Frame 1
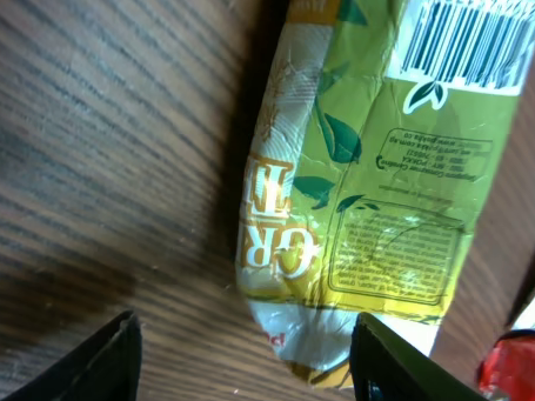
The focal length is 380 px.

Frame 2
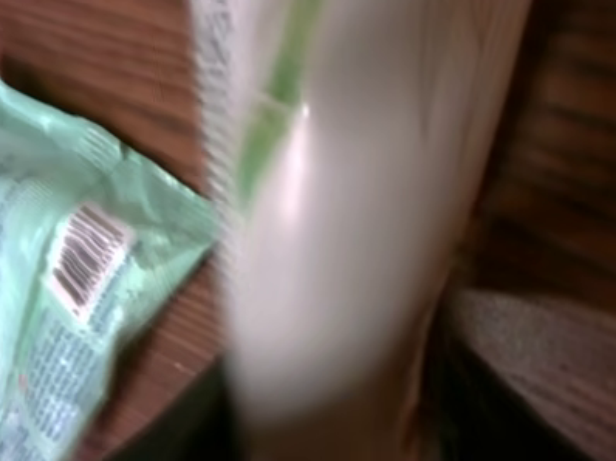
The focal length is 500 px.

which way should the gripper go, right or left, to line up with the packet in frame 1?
Right.
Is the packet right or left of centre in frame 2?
Left.
